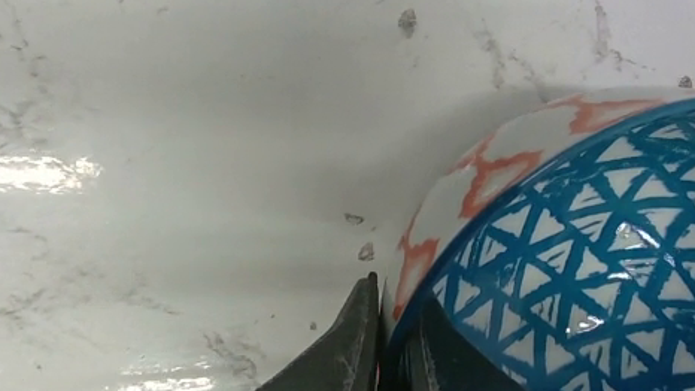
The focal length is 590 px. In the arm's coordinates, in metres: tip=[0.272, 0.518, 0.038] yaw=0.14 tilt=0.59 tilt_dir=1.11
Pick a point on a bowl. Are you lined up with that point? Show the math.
Bowl: at (637, 245)
Spot straight below the gripper: (367, 258)
Error right in the image ~ 0.081 m
Error up in the image ~ -0.002 m
Image right, in the arm's axes = (cos(yaw), sin(yaw)) = (cos(0.14), sin(0.14)) = (0.990, 0.140)
Image up, in the arm's axes = (-sin(yaw), cos(yaw)) = (-0.140, 0.990)
Move = error right * image right + error up * image up = 0.081 * (0.990, 0.140) + (-0.002) * (-0.140, 0.990) = (0.080, 0.009) m
Goal = tip + move = (0.272, 0.518) + (0.080, 0.009) = (0.352, 0.527) m
Distance to move = sqrt(0.080**2 + 0.009**2) = 0.081 m
Lined up (within 0.02 m)? 0.081 >= 0.02, so no
